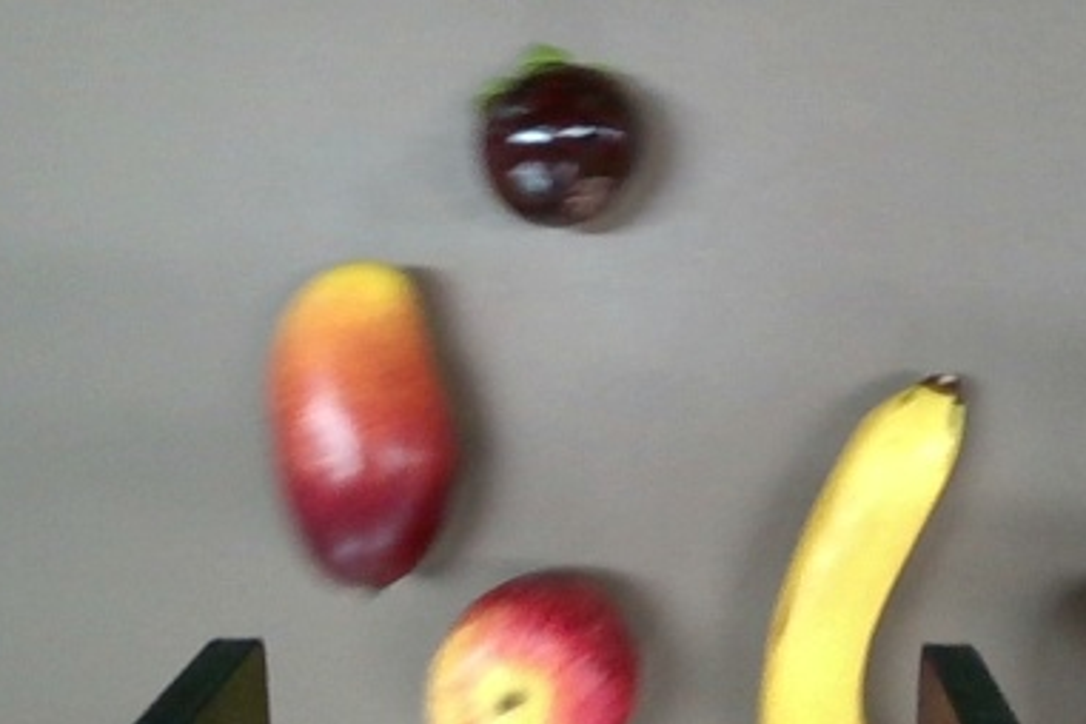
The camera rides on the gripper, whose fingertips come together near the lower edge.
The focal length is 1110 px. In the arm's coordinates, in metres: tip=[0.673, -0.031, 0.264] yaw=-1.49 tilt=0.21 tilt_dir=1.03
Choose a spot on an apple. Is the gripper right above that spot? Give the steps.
Apple: pixel (531, 679)
Spot straight below the gripper: (755, 470)
Error right in the picture ≈ -0.071 m
Error up in the picture ≈ -0.062 m
Picture right, in the arm's axes = (cos(yaw), sin(yaw)) = (cos(-1.49), sin(-1.49)) = (0.081, -0.997)
Picture up, in the arm's axes = (-sin(yaw), cos(yaw)) = (0.997, 0.081)
Move = error right × picture right + error up × picture up = -0.071 × (0.081, -0.997) + (-0.062) × (0.997, 0.081) = (-0.068, 0.066) m
Target = tip + move = (0.673, -0.031) + (-0.068, 0.066) = (0.605, 0.035) m
Length of the move = √((-0.068)² + 0.066²) = 0.095 m
Lined up (within 0.02 m)? 0.095 ≥ 0.02, so no
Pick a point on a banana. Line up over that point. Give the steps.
Banana: pixel (862, 642)
Spot straight below the gripper: (755, 470)
Error right in the picture ≈ 0.039 m
Error up in the picture ≈ -0.054 m
Picture right, in the arm's axes = (cos(yaw), sin(yaw)) = (cos(-1.49), sin(-1.49)) = (0.081, -0.997)
Picture up, in the arm's axes = (-sin(yaw), cos(yaw)) = (0.997, 0.081)
Move = error right × picture right + error up × picture up = 0.039 × (0.081, -0.997) + (-0.054) × (0.997, 0.081) = (-0.051, -0.043) m
Target = tip + move = (0.673, -0.031) + (-0.051, -0.043) = (0.622, -0.074) m
Length of the move = √((-0.051)² + (-0.043)²) = 0.067 m
Lined up already (within 0.02 m)? 0.067 ≥ 0.02, so no
